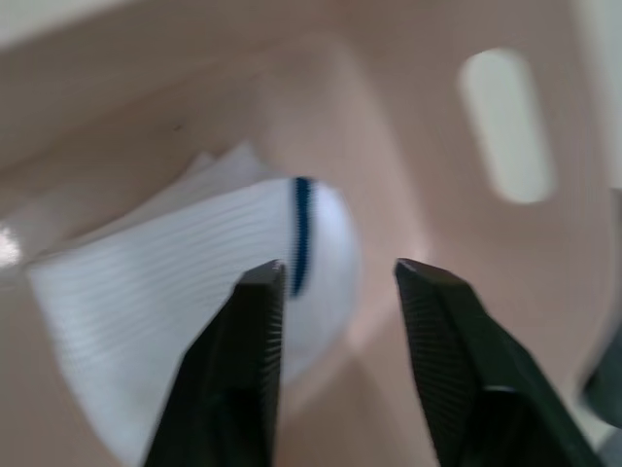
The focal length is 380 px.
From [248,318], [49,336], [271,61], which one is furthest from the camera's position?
[271,61]

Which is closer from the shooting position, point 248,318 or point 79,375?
point 248,318

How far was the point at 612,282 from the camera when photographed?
14.7 centimetres

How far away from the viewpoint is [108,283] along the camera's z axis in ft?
0.413

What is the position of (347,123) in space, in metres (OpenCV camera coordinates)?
(0.018, -0.051, 0.176)

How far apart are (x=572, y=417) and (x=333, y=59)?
15.5 cm

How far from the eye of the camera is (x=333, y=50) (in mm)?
166

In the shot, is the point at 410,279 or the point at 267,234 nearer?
the point at 410,279

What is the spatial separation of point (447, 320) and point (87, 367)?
11.8 centimetres

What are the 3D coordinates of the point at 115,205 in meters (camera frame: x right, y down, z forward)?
(-0.071, -0.010, 0.137)

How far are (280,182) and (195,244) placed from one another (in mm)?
38

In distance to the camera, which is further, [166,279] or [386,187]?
[386,187]

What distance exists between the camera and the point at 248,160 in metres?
0.155

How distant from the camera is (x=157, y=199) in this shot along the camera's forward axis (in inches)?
5.43

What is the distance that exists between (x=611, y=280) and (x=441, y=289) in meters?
0.119

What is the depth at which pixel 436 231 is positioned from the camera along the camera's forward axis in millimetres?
198

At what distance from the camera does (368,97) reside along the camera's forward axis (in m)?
0.178

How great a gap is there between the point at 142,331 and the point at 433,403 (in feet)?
0.328

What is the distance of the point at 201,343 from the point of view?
0.067 meters

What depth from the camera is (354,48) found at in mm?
167

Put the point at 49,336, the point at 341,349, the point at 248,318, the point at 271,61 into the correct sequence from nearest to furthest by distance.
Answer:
the point at 248,318
the point at 49,336
the point at 271,61
the point at 341,349

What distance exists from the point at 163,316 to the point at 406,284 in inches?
3.41

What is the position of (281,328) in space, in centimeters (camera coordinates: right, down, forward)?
(-0.6, 2.0, 8.2)
